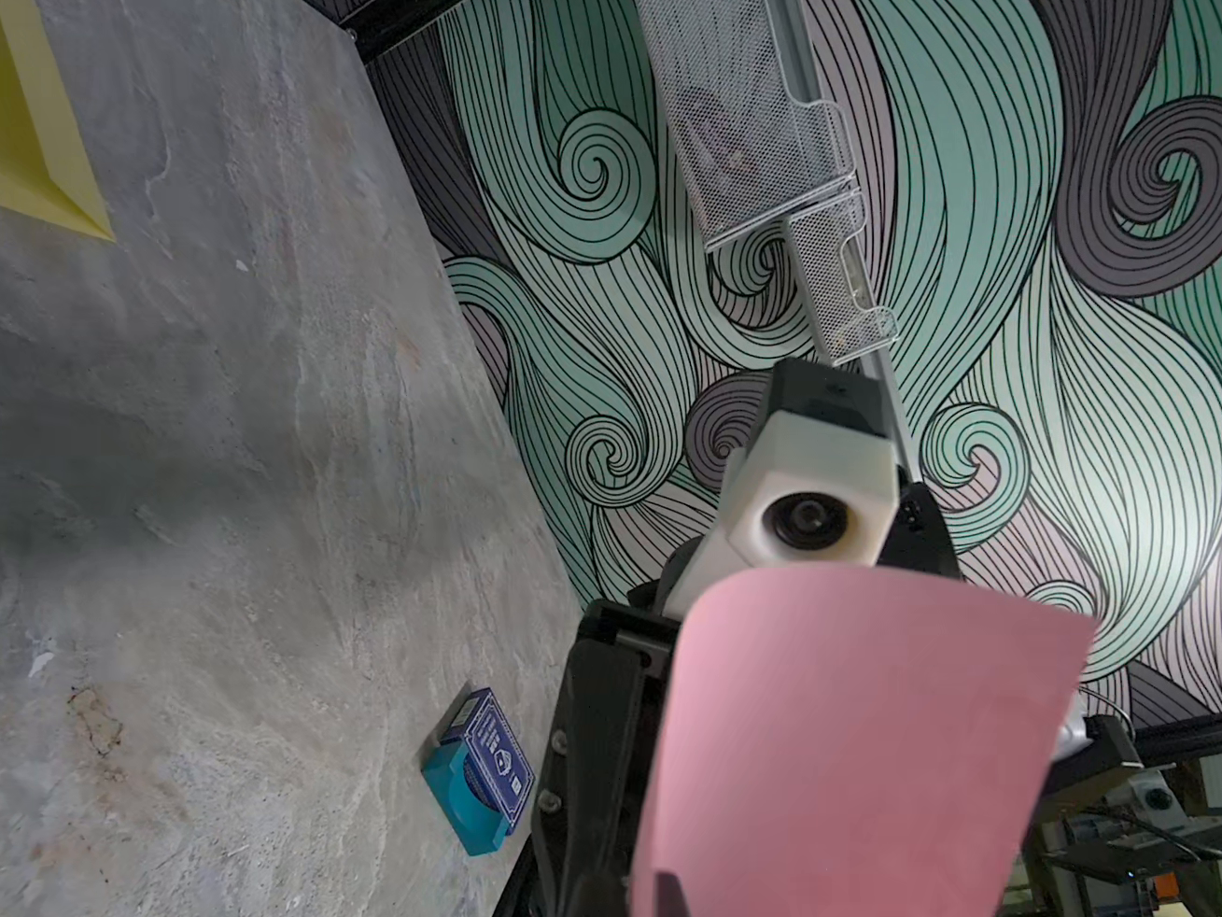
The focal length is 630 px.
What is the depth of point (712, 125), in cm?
59.8
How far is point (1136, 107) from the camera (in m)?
0.60
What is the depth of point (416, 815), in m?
0.42
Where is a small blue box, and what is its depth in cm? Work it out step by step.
Location: (480, 773)
Endpoints: (451, 722), (510, 830)
Span in the image = sqrt((510 - 451)^2 + (830 - 722)^2) = 123 px
Physical span: about 8.9 cm
Distance from the camera = focal length * physical span / span in the image = 630 * 8.9 / 123 = 45.6 cm
